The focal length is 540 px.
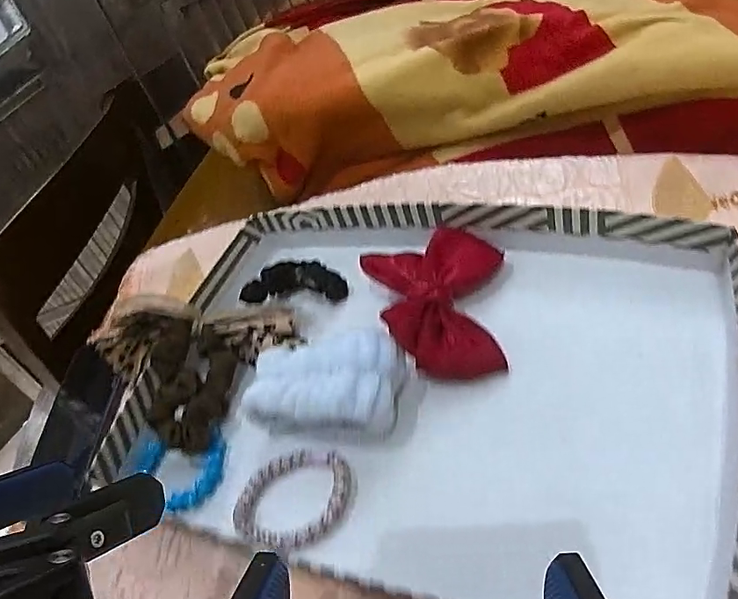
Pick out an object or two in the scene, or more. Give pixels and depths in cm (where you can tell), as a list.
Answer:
- striped hair tie [299, 499]
- red bow [439, 314]: 28.8 cm

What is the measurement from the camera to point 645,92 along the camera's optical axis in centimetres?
32.1

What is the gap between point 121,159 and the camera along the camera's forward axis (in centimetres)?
64.6

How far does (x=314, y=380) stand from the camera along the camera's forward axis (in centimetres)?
26.1

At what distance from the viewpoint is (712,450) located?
7.99 inches

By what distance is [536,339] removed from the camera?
0.279m

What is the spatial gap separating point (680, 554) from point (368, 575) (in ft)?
0.448

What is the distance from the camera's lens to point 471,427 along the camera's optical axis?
0.253m

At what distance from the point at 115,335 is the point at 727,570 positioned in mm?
354

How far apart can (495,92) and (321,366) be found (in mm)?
235

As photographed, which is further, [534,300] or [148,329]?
[148,329]

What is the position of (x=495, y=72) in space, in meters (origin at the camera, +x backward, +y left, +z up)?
(-0.358, -0.084, 0.166)

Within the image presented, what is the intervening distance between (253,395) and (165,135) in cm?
61.9

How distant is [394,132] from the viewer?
0.387m

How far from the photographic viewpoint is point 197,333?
0.319 m

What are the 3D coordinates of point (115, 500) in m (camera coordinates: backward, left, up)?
(-0.142, 0.077, -0.056)

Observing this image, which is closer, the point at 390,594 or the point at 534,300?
the point at 390,594

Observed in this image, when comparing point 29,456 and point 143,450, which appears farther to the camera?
point 29,456
